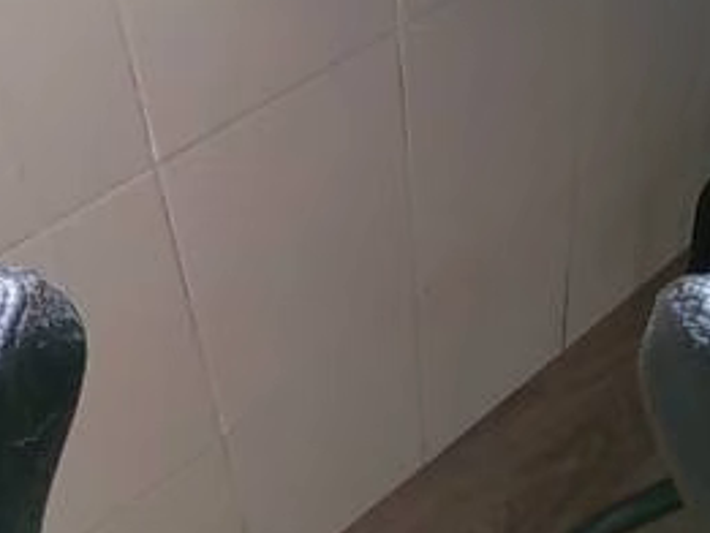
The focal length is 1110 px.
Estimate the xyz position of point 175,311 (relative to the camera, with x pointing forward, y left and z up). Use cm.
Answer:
(68.4, 11.2, -2.7)

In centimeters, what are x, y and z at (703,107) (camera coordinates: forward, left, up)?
(104.9, -32.7, 15.1)

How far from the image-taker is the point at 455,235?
0.861 metres

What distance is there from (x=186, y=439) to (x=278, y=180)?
0.193 metres

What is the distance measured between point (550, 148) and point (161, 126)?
0.394 m

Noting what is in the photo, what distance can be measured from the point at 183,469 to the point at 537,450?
0.366m

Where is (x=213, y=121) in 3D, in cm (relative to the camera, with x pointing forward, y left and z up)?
(63.1, 8.2, 8.4)

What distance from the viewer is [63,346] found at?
95 mm

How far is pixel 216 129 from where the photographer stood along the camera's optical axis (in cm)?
63.6

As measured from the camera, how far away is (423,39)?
0.727 metres

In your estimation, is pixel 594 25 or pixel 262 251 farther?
pixel 594 25

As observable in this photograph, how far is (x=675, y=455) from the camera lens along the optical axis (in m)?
0.102

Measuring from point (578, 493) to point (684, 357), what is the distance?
2.960 feet

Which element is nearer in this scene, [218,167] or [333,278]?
[218,167]

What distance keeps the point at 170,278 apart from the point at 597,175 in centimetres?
45.0

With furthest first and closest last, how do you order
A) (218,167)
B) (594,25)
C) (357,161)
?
(594,25)
(357,161)
(218,167)

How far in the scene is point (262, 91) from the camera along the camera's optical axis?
2.125 feet

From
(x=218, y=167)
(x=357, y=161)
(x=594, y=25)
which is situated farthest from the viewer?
(x=594, y=25)

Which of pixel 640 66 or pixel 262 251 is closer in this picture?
pixel 262 251

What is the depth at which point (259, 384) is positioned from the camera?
780 mm

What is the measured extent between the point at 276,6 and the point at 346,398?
0.352 metres

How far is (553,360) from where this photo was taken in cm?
107.4

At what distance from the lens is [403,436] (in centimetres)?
95.5
